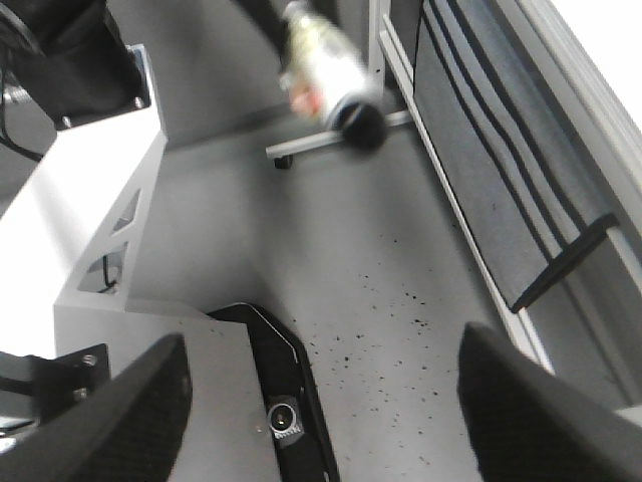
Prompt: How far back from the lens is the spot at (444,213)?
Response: 118.5cm

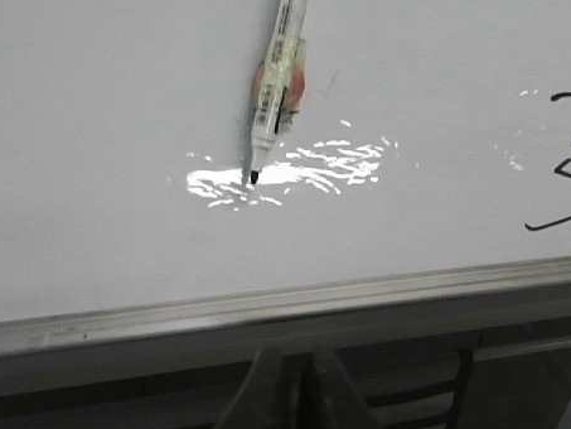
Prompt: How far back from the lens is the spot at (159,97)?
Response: 35.6cm

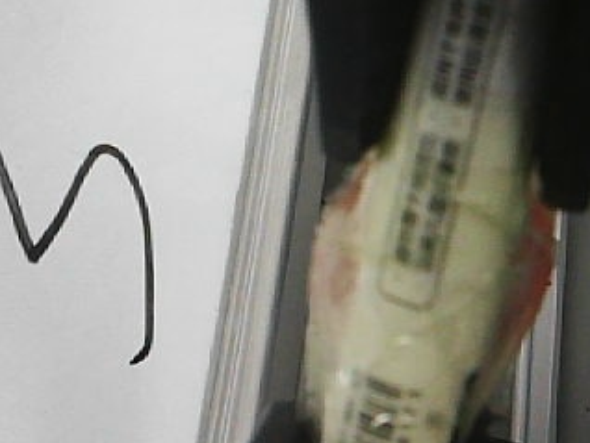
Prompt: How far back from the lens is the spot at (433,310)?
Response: 8.7cm

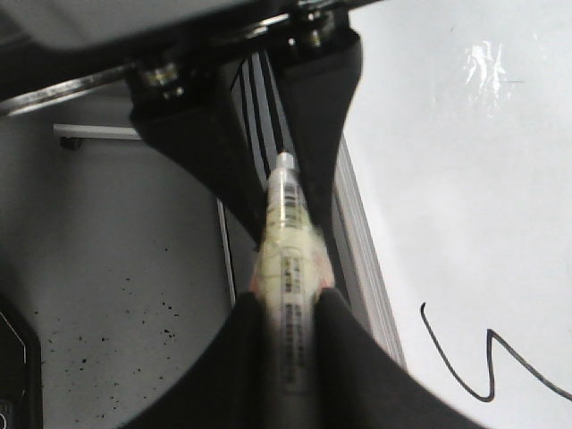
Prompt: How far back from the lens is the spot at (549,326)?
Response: 25.8cm

